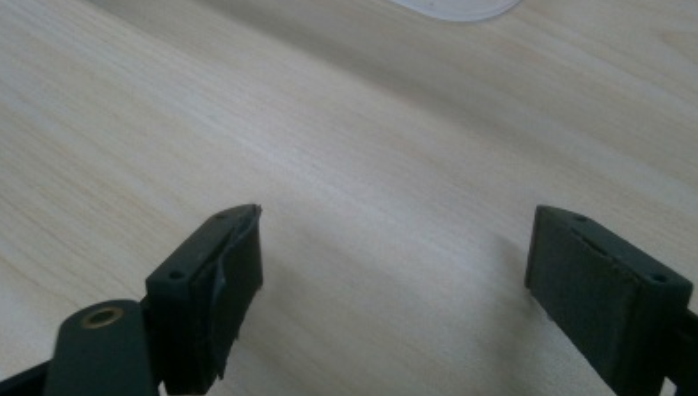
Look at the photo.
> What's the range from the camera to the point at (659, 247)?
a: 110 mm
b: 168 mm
a
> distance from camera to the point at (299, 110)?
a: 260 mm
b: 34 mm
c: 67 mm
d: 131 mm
d
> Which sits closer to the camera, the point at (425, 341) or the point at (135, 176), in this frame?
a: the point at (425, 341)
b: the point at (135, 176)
a
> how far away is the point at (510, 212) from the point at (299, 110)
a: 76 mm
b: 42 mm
a
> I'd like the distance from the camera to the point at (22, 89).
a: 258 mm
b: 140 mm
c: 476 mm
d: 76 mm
b
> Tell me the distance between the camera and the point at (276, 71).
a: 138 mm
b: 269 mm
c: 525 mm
a
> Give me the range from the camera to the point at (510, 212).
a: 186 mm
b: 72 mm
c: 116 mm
c
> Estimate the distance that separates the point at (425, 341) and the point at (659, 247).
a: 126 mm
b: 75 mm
b
